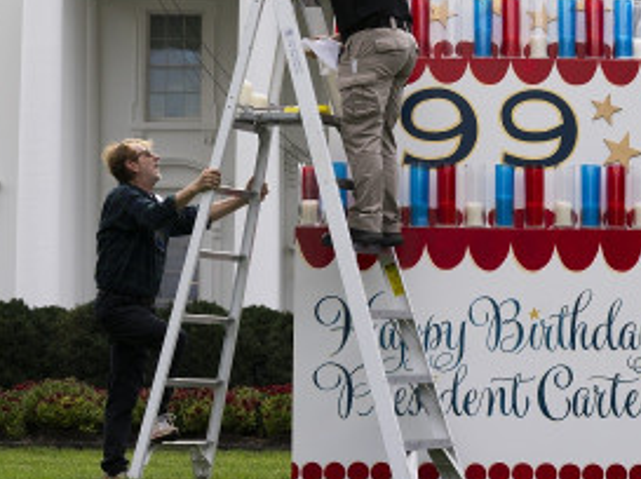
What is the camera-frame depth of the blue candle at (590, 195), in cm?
1246.1
